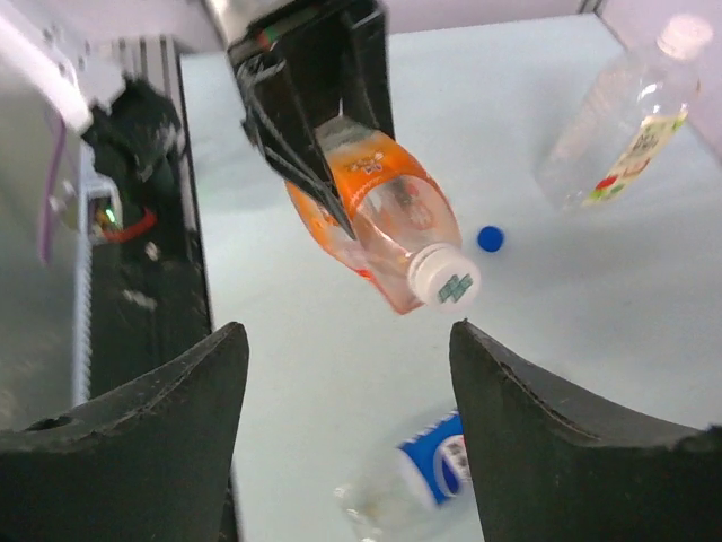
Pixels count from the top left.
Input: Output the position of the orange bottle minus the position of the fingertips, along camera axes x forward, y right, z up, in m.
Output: (0.087, 0.029, 0.025)
